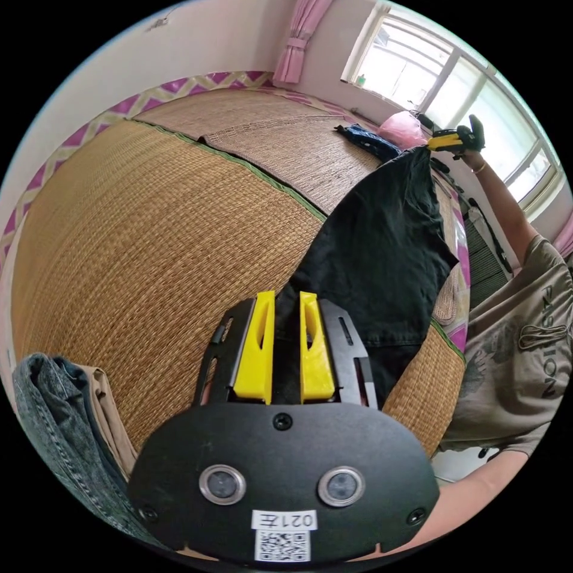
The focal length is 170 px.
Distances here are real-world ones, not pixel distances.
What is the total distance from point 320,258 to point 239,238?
0.157 m

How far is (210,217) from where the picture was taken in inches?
12.07

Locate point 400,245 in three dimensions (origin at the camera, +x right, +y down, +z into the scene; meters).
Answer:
(0.303, -0.113, 0.386)

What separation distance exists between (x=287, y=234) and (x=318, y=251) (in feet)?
0.226

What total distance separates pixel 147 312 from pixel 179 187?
0.299 metres

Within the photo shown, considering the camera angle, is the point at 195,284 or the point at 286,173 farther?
the point at 286,173

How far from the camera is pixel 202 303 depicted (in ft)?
0.811

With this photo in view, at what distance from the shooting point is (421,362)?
0.966 feet

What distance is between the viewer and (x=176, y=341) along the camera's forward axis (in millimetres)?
218

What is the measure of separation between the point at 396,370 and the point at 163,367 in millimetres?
412

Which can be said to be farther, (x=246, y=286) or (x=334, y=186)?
(x=334, y=186)

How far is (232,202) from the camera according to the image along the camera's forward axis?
33.2cm

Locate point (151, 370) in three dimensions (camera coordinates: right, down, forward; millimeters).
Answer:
(-208, 126, 192)

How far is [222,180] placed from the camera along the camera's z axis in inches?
13.85

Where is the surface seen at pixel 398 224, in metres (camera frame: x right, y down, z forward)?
(0.320, -0.180, 0.410)

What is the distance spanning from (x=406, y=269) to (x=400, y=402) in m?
0.305

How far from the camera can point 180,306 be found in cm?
23.8

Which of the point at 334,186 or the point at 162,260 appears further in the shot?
the point at 334,186

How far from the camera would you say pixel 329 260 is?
1.063ft

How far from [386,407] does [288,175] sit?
59.0cm

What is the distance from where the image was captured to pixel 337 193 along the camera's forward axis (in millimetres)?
427
